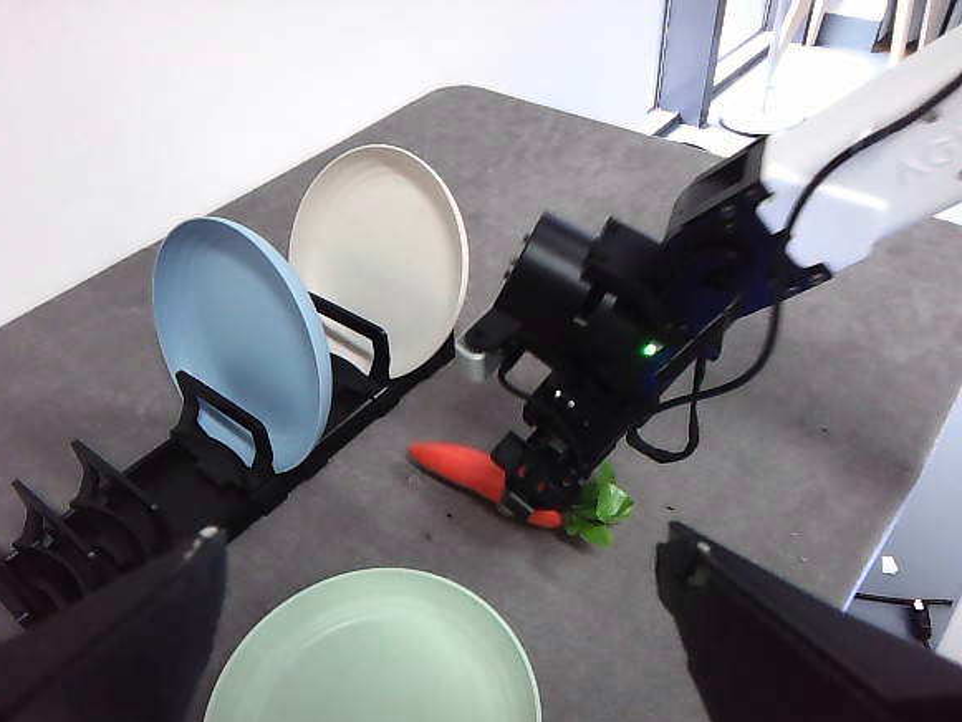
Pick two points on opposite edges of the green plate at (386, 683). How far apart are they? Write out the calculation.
Real size ~ 19.8 cm
Edges: (217, 681), (533, 681)
Size in pixels = 533 - 217 = 316 px
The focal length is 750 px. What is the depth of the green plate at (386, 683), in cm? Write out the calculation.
Depth = focal length * real size / size in pixels = 750 * 19.8 / 316 = 47.0 cm
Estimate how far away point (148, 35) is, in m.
0.799
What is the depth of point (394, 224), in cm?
67.1
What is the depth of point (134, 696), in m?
0.099
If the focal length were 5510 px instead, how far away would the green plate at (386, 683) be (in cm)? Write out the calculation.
Depth = focal length * real size / size in pixels = 5510 * 19.8 / 316 = 345.2 cm
